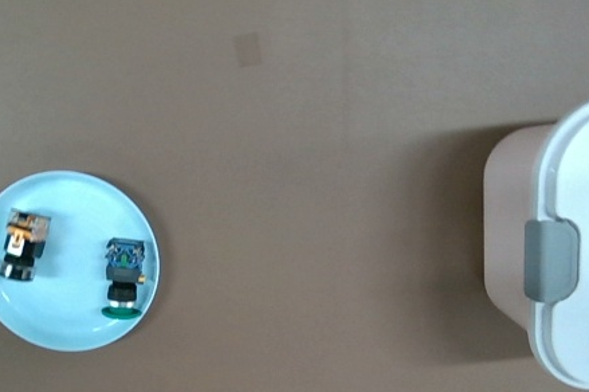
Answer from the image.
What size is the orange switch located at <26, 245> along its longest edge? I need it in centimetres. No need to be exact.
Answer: 6 centimetres
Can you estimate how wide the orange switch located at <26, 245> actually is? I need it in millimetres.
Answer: 35 millimetres
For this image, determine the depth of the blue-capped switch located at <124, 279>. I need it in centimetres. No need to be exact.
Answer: 51 centimetres
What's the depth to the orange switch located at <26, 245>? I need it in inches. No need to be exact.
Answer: 19 inches
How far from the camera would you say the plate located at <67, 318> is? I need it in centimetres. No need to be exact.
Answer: 54 centimetres
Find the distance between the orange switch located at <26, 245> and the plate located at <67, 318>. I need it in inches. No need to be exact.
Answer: 4 inches
